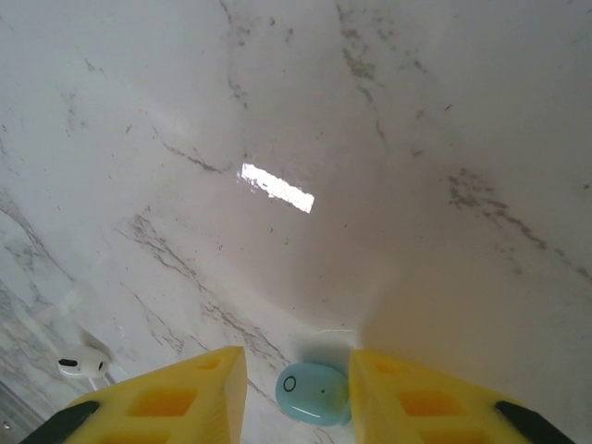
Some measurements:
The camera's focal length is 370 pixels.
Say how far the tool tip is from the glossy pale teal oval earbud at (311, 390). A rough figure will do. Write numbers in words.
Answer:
one centimetre
